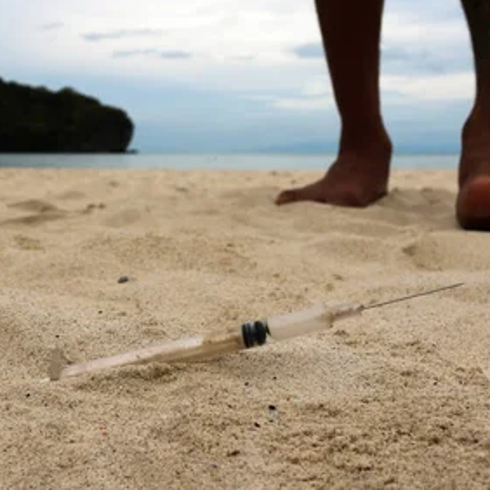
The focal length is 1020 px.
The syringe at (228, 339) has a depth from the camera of 33.1 centimeters.
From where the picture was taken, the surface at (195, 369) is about 33.6 centimeters away.
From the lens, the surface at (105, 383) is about 32.8 centimeters away.
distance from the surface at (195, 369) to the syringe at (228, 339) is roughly 1.6 centimeters
